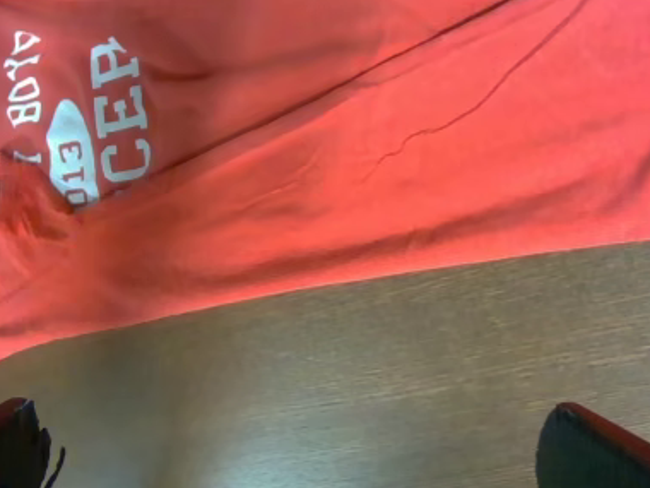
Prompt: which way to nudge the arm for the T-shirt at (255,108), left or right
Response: Left.

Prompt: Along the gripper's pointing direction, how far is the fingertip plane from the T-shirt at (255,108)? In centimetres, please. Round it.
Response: It's 30 centimetres.

